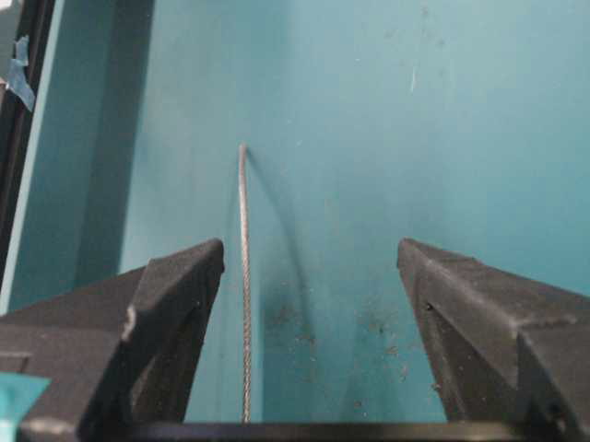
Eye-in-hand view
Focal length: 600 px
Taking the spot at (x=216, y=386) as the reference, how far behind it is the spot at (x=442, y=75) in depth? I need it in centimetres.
3.3 centimeters
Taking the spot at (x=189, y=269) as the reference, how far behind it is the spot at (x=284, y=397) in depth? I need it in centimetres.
6.3 centimeters
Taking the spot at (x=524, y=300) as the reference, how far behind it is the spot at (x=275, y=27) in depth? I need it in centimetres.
12.5 centimeters
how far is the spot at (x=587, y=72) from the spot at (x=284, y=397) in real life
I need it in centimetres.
15.6 centimeters
